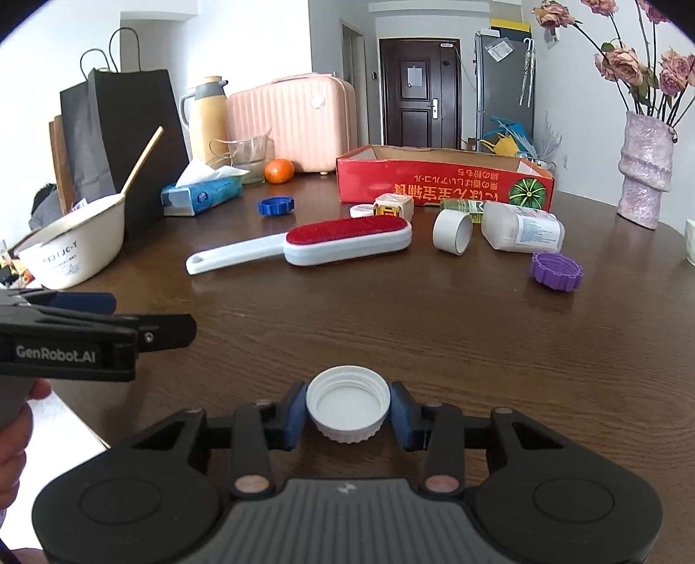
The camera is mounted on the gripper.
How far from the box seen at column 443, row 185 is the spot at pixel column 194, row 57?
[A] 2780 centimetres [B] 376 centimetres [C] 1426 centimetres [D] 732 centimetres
[B] 376 centimetres
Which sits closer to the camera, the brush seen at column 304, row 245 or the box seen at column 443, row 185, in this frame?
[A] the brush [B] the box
[A] the brush
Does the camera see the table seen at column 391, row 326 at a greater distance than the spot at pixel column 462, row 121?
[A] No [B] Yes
[A] No
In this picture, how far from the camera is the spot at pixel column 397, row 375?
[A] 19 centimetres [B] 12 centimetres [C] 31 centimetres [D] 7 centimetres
[A] 19 centimetres
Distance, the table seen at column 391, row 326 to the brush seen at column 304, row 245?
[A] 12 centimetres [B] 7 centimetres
[A] 12 centimetres
